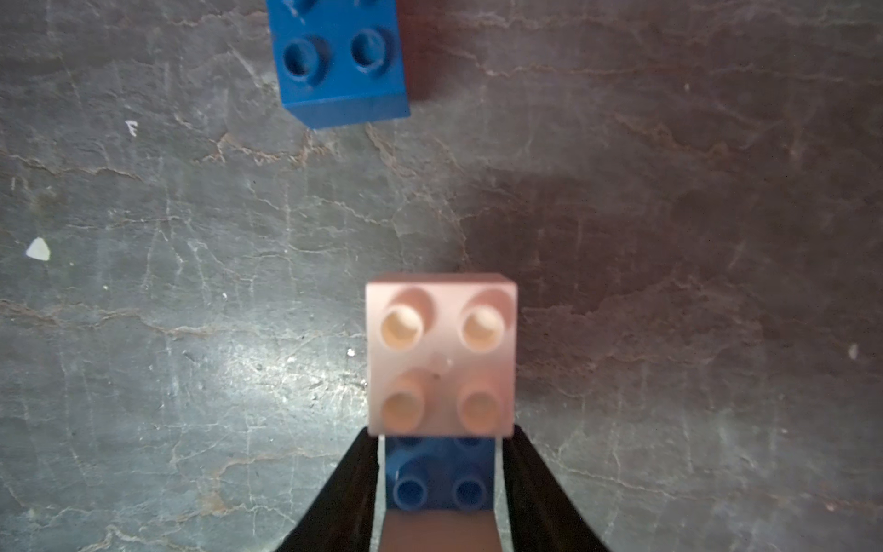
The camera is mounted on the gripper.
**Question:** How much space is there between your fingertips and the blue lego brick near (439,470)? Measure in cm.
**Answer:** 1.1 cm.

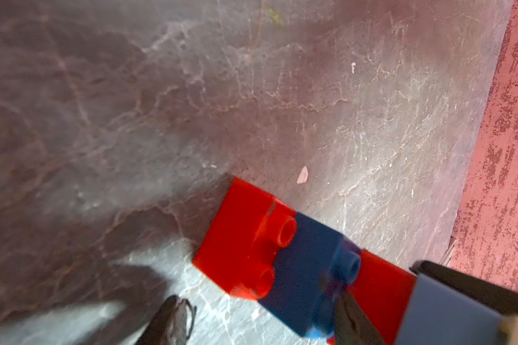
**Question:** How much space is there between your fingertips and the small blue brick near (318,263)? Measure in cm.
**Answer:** 2.3 cm.

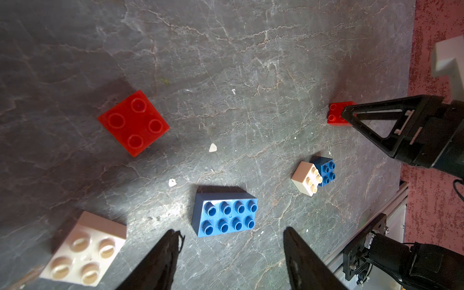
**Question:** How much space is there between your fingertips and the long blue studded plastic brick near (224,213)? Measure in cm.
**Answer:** 5.9 cm.

